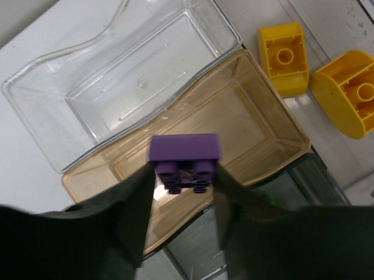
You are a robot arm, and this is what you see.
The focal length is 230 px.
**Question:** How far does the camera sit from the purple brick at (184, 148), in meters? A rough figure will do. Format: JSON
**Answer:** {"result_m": 0.13}

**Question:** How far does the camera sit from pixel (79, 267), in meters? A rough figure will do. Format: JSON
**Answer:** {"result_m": 0.06}

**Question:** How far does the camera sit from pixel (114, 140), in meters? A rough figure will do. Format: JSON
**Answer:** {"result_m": 0.17}

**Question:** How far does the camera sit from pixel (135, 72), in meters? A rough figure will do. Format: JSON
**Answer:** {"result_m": 0.22}

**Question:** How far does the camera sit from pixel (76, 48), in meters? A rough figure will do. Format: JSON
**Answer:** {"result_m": 0.23}

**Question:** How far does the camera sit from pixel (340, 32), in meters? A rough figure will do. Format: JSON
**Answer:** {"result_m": 0.20}

